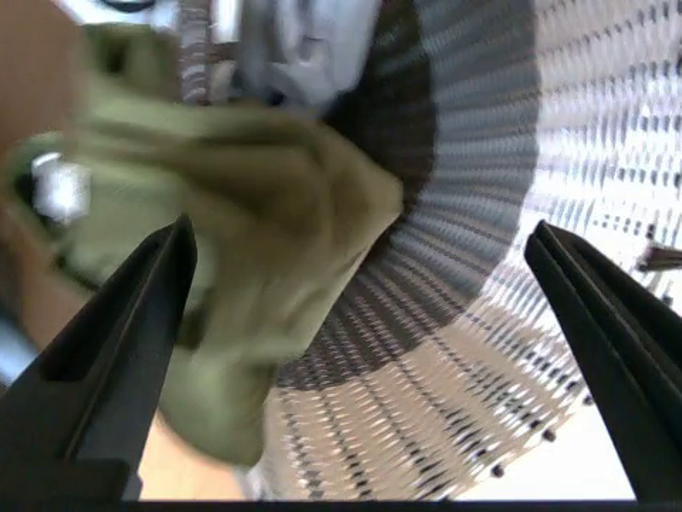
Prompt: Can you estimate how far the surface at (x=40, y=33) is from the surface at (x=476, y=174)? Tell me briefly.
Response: Roughly 501 mm.

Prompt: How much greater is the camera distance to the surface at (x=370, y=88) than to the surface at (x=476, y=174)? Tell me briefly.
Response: It's 147 mm deeper.

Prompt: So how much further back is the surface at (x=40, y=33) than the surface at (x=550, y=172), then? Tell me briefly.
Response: by 67 mm

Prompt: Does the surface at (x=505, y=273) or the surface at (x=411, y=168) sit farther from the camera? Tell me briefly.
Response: Farther: the surface at (x=411, y=168)

